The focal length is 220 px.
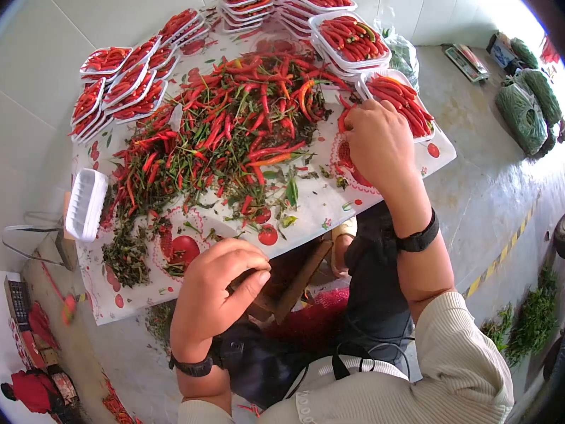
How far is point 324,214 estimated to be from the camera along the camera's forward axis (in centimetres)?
28.2

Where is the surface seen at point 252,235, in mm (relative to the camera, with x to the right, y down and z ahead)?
(-39, 31, 281)

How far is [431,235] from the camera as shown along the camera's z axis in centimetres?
21.6

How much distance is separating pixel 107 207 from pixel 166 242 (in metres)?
0.166

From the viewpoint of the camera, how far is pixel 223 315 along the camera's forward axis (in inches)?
7.38

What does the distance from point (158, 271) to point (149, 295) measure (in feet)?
0.150

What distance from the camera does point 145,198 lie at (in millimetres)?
299

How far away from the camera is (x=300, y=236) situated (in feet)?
0.912

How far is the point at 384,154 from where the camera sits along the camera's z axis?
203 mm

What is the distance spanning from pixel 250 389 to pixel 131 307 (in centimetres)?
28.5

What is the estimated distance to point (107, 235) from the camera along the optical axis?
0.300 metres

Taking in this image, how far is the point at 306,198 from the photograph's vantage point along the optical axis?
287 mm

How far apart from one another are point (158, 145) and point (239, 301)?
0.265 metres

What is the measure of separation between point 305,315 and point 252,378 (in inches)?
8.45

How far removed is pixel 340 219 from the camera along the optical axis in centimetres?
28.0

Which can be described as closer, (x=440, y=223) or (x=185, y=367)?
(x=185, y=367)

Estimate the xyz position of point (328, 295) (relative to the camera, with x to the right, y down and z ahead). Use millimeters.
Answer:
(129, 227, 554)

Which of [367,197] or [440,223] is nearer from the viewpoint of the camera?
[367,197]

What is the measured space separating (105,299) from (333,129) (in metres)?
0.495

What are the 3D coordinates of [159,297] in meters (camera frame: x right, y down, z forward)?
(-0.187, 0.132, 0.274)
